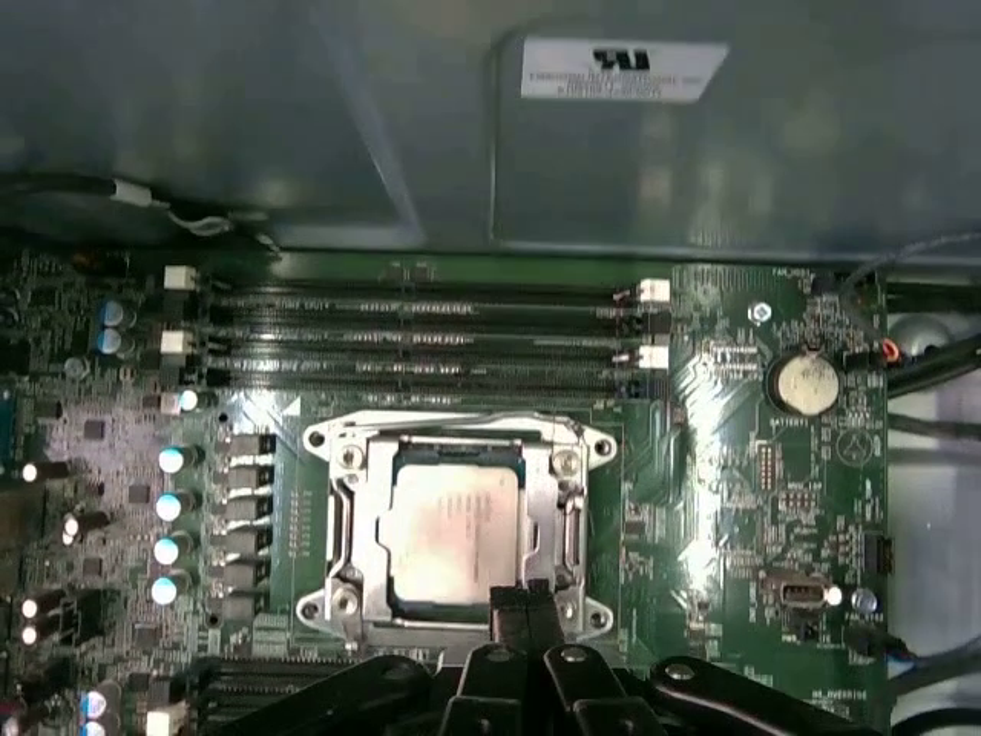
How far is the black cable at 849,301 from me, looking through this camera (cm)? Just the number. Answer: 20.2
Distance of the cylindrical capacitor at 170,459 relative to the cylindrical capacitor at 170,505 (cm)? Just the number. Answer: 1.4
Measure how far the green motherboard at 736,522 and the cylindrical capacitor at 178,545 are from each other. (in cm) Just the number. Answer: 18.1
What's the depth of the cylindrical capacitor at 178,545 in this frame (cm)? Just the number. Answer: 19.2
